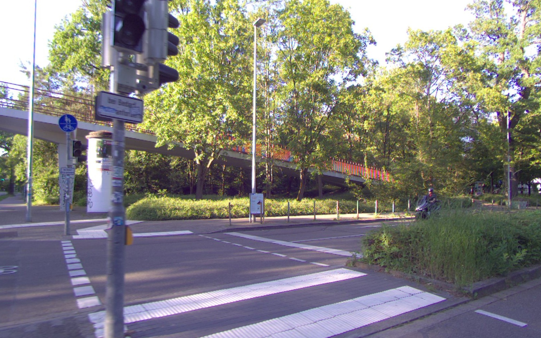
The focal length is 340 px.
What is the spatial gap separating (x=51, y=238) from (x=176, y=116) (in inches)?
394

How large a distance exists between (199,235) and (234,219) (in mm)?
4349

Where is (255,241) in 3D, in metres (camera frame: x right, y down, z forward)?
(-0.44, 1.98, 9.72)

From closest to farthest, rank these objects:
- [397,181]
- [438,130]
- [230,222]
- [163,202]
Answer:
[230,222]
[163,202]
[397,181]
[438,130]

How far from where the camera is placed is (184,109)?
16656 millimetres

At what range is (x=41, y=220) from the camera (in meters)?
13.6

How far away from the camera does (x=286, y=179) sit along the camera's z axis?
39.7 metres

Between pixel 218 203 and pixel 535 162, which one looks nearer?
pixel 218 203

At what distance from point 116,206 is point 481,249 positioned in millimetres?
17413

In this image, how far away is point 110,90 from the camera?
3094 mm

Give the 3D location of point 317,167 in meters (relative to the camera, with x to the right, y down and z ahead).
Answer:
(3.25, -0.10, 24.47)

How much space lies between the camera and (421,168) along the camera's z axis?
26.7m

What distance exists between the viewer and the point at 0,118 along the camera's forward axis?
1761cm

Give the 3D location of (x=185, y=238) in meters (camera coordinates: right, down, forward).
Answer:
(-2.55, 2.00, 10.05)

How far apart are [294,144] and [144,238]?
1097cm

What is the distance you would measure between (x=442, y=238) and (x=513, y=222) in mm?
2498

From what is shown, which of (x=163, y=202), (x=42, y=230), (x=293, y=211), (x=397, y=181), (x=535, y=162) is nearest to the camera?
(x=42, y=230)

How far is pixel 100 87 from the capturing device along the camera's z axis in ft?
10.0

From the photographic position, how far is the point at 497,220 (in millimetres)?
6559

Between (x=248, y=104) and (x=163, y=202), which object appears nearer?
(x=163, y=202)

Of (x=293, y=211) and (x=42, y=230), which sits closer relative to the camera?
(x=42, y=230)

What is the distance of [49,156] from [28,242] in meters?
25.9

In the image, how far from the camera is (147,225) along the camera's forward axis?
1267 cm
